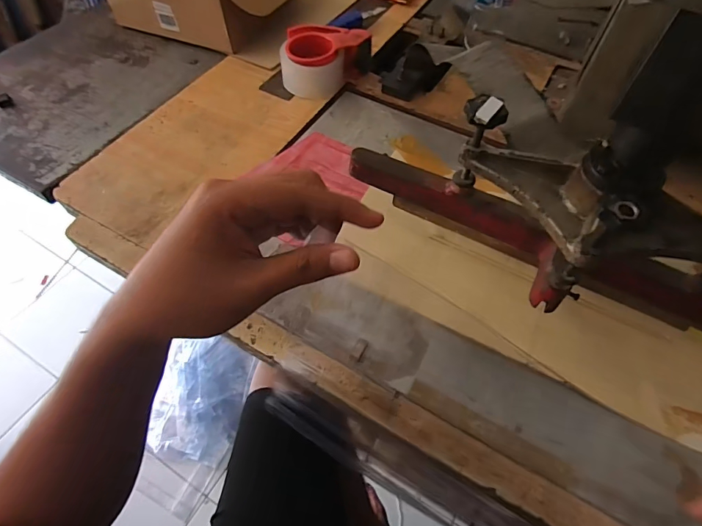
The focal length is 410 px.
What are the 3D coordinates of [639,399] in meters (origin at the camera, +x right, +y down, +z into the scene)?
(0.291, 0.137, 0.417)

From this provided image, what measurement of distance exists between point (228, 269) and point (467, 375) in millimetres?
300

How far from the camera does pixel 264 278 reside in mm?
226

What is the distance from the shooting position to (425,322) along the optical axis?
1.525 ft

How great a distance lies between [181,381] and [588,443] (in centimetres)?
113.2

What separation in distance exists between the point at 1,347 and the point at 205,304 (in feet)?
5.594

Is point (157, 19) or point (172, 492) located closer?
point (157, 19)

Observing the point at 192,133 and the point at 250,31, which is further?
the point at 250,31

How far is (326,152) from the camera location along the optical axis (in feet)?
1.986

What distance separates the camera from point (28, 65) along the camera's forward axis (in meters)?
0.726

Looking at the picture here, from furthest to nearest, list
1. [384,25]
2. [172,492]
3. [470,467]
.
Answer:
[172,492] → [384,25] → [470,467]

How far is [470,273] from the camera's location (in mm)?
490

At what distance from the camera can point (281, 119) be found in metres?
0.644

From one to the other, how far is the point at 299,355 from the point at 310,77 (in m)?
0.450

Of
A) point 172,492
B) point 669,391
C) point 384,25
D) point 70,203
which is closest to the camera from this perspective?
point 669,391

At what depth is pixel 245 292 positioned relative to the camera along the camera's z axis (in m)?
0.231

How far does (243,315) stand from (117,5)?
2.652 ft

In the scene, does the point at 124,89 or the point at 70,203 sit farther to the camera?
the point at 124,89

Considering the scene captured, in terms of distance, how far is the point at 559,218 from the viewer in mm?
356

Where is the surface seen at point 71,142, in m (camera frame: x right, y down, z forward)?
(-0.406, -0.176, 0.601)

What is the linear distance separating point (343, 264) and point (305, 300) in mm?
246

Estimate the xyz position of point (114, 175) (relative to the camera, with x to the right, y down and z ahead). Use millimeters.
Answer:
(-327, -120, 571)

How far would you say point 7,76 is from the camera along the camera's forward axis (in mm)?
698
